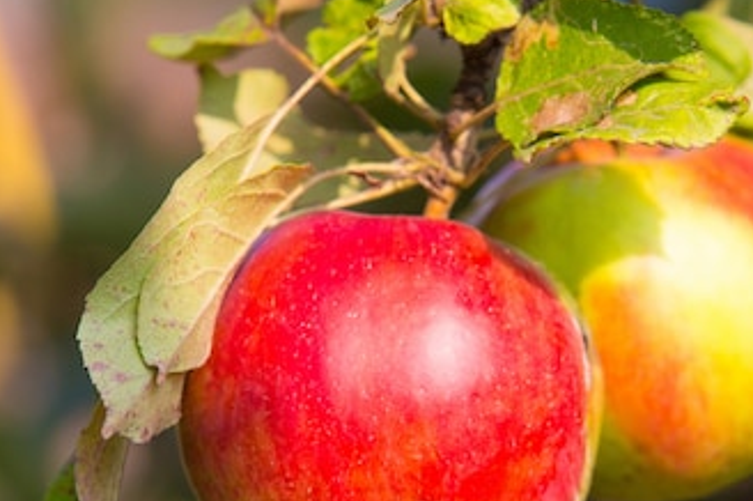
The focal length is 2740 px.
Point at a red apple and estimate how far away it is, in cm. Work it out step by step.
Position in the image: (391, 405)
Opposite edges: (189, 382), (598, 428)
Apparent size = sqrt((598 - 189)^2 + (428 - 382)^2) = 412 px
Real size ≈ 7.2 cm
Distance = focal length * real size / apparent size = 2740 * 7.2 / 412 = 47.9 cm
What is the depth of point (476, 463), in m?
0.477
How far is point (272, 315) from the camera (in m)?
0.480
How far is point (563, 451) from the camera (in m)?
0.490
